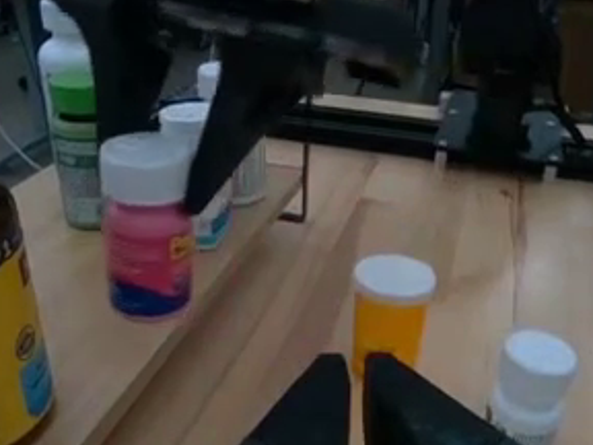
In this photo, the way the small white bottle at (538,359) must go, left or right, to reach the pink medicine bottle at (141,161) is left.
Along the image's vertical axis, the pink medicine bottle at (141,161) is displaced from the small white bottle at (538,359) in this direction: up.
